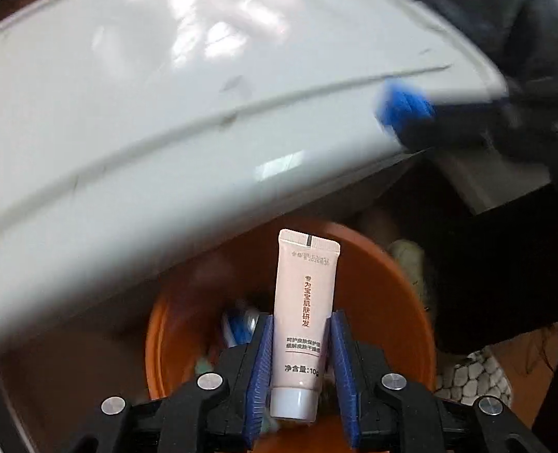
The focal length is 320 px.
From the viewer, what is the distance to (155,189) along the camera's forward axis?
18.2 centimetres

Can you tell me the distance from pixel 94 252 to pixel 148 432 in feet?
0.420

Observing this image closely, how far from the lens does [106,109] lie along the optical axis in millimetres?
206

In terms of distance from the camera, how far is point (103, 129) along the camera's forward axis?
7.77 inches

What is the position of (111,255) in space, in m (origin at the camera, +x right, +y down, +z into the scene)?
(-0.094, 0.015, 0.161)

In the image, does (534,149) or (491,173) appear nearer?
(534,149)

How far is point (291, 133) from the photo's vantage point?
21.1 cm

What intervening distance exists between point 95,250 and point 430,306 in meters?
0.460

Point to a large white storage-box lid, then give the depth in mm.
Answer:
[145,90], 217 mm

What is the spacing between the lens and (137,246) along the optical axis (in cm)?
16.7

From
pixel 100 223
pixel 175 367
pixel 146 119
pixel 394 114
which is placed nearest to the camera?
pixel 394 114

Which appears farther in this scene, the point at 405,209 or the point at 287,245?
the point at 405,209

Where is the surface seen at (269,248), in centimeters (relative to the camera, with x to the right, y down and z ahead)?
(-0.9, 2.0, 30.3)

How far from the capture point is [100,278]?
15.9 centimetres

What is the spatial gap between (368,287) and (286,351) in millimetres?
204

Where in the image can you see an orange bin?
(374, 283)

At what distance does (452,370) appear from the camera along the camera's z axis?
0.447 m

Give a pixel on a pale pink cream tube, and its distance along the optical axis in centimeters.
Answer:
(302, 318), 12.0 centimeters

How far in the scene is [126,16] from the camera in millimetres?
265

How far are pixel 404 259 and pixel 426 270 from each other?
4.2cm
